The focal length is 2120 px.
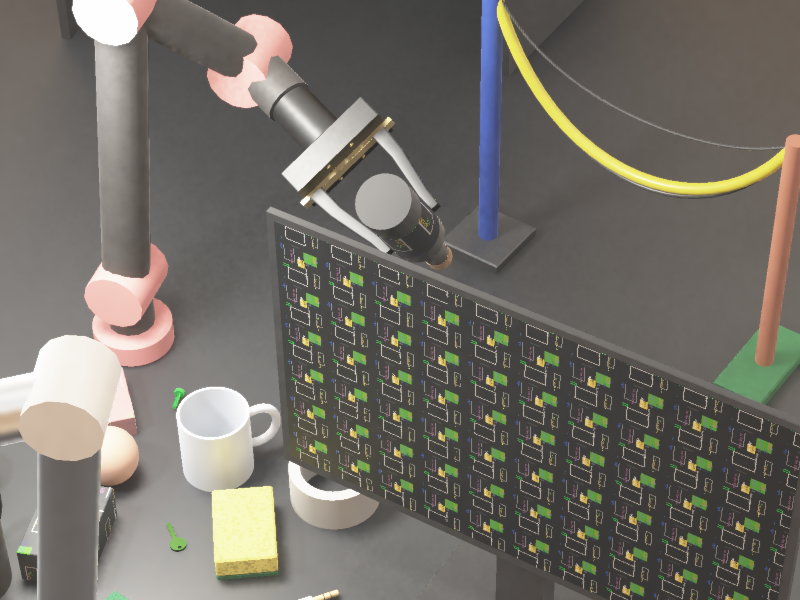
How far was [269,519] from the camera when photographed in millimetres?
2291

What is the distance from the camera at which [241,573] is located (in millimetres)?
2266

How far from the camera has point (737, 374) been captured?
2466 millimetres

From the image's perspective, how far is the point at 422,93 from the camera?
2.888m

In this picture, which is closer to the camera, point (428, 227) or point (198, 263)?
point (428, 227)

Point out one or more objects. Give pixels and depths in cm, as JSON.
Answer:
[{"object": "sponge", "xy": [244, 533], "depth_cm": 227.7}, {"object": "mug", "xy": [219, 437], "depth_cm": 230.6}]

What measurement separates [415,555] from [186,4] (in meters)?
0.640

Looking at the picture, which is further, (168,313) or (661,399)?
(168,313)

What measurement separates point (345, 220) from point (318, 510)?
1.040ft

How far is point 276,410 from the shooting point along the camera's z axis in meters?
2.367

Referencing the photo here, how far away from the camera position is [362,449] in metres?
2.152

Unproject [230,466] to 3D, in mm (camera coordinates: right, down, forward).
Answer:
(-188, 184, 2340)

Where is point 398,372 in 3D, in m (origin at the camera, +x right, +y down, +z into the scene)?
(-0.001, 0.070, 2.043)

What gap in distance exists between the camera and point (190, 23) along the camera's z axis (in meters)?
2.240

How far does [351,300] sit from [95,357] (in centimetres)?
47.1

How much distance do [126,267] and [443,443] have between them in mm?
529

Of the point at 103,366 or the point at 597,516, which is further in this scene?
the point at 597,516

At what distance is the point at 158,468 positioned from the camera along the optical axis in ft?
7.843
